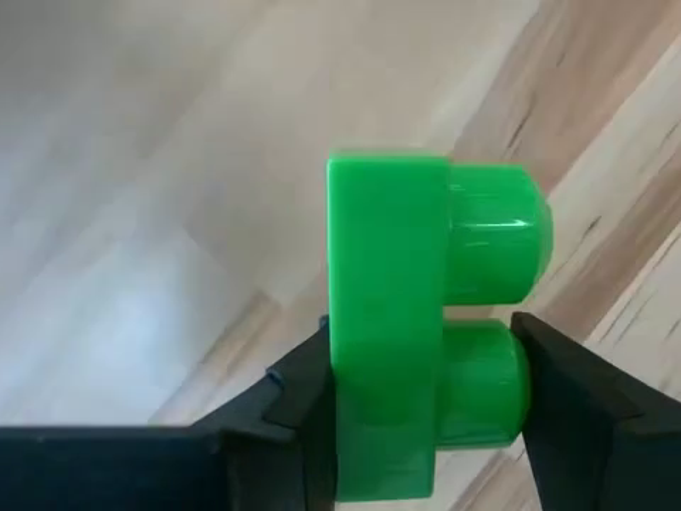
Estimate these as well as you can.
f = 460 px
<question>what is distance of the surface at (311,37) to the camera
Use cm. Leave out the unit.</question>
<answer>14.8</answer>
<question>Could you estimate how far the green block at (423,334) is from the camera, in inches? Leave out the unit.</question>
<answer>3.1</answer>
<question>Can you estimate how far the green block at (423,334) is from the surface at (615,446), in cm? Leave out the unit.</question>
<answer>3.3</answer>
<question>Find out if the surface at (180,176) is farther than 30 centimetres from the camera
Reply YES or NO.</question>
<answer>NO</answer>
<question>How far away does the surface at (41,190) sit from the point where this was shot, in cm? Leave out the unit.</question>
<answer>15.0</answer>
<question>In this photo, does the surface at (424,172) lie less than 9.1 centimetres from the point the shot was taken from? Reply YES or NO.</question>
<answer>YES</answer>
